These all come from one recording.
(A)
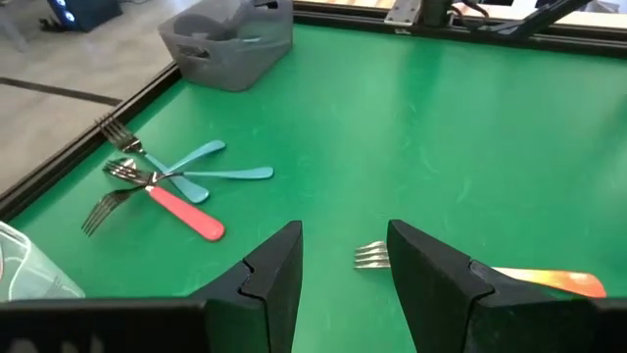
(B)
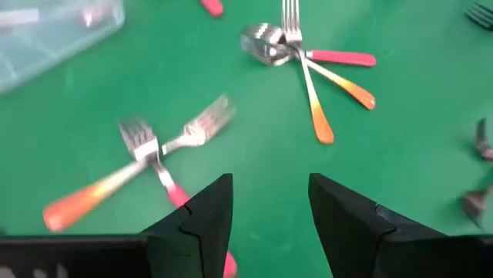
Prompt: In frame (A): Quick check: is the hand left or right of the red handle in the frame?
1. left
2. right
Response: 2. right

